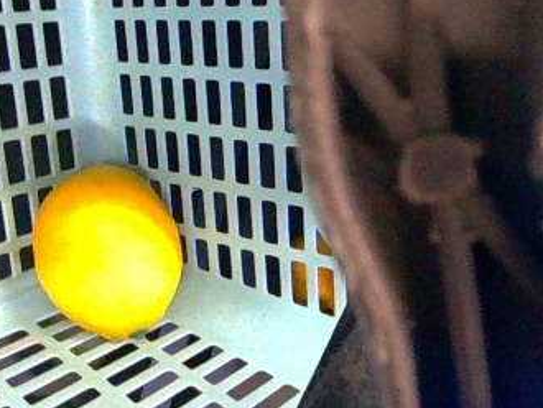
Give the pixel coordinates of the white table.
white table not visible
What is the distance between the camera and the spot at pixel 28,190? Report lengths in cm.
approximately 32.2 centimetres
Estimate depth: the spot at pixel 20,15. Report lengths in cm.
approximately 30.8 centimetres
